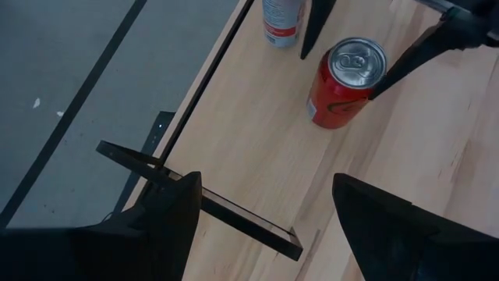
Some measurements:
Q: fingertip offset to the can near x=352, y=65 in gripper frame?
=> Shift 8.2 centimeters to the right, 4.3 centimeters up and 14.3 centimeters forward.
